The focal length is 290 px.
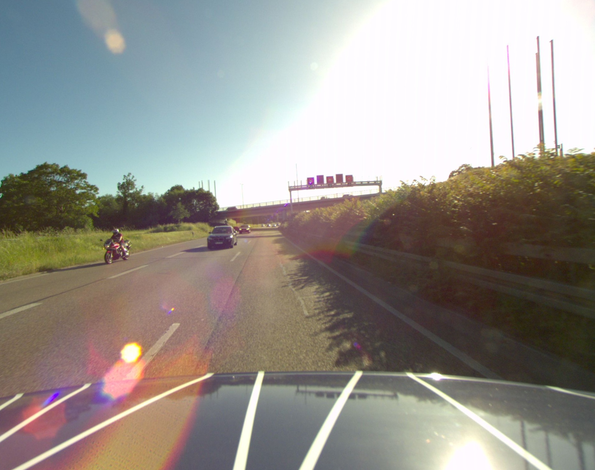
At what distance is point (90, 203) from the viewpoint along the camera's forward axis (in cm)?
6241

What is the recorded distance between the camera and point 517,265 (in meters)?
4.52

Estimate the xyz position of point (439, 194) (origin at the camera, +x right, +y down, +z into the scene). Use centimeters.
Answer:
(344, -100, 764)

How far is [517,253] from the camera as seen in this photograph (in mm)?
4491

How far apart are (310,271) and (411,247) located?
4.13 m

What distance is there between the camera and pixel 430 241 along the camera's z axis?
642 centimetres

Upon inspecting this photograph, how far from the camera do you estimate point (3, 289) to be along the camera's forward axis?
7936 mm

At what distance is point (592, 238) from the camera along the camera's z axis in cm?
361

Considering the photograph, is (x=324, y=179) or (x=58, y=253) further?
(x=324, y=179)

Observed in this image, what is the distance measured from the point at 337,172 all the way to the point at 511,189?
51.4m

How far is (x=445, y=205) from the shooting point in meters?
6.59

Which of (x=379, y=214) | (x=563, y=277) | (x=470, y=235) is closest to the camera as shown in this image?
(x=563, y=277)

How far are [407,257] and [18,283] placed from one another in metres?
12.4

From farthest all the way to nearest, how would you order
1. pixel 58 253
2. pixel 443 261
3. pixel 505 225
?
pixel 58 253 → pixel 443 261 → pixel 505 225

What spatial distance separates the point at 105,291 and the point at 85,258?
8901mm

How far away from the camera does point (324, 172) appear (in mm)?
54445

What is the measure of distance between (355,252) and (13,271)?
1358 centimetres

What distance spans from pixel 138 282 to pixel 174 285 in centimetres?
151

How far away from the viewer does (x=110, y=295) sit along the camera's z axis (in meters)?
6.97

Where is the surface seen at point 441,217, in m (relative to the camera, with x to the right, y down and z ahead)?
(2.89, -0.36, 6.35)

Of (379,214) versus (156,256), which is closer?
(379,214)

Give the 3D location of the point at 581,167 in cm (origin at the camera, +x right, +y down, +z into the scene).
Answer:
(429, -104, 501)

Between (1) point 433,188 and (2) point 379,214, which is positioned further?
(2) point 379,214
